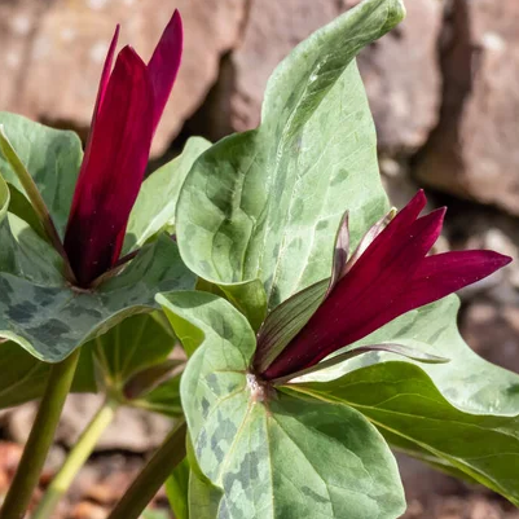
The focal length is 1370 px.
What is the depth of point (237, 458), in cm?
34.4
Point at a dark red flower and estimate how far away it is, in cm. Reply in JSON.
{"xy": [118, 150], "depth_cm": 37.2}
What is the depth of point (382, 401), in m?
0.378
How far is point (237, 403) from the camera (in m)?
0.353
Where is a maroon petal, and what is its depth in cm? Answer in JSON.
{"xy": [386, 286], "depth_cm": 35.5}
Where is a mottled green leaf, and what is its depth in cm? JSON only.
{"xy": [501, 401], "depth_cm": 41.5}
